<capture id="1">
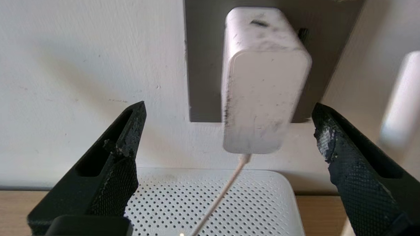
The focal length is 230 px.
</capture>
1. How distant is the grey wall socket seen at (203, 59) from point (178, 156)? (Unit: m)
About 0.099 meters.
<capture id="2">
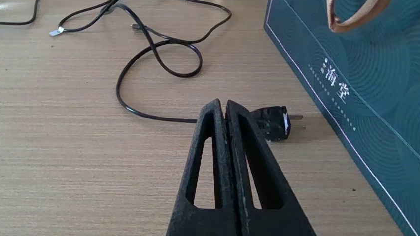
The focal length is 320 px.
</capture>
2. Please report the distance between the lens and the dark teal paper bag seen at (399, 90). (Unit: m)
0.219 meters, roughly.
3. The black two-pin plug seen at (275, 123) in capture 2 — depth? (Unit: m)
Estimated at 0.287 meters.
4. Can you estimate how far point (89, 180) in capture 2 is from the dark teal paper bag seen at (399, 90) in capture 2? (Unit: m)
Around 0.241 meters.
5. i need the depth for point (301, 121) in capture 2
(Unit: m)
It's roughly 0.316 meters from the lens.
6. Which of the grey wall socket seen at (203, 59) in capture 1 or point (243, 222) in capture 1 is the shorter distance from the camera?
the grey wall socket seen at (203, 59) in capture 1
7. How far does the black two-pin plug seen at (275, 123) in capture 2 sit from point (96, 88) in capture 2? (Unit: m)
Estimated: 0.191 meters.
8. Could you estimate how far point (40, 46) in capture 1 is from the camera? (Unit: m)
0.136 meters.
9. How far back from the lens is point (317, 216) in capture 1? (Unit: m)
Its depth is about 0.221 meters.
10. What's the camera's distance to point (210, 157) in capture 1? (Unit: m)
Its depth is about 0.202 meters.
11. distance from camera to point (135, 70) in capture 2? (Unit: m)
About 0.361 meters from the camera.
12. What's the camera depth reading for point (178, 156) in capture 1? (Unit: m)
The depth is 0.201 meters.
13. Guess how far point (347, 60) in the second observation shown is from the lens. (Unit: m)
0.265 meters, roughly.
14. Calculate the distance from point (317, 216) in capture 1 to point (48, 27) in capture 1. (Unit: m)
It's about 0.262 meters.
